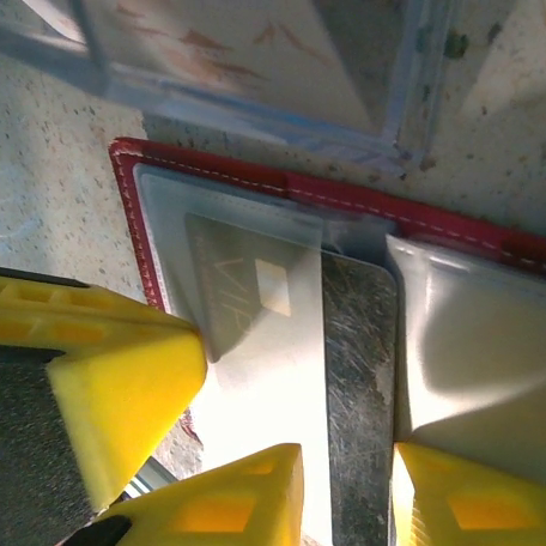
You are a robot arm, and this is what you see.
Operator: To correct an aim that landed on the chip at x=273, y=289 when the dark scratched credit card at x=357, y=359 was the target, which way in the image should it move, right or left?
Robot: Right.
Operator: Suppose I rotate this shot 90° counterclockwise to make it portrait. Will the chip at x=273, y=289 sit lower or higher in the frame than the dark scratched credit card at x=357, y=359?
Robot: Lower.
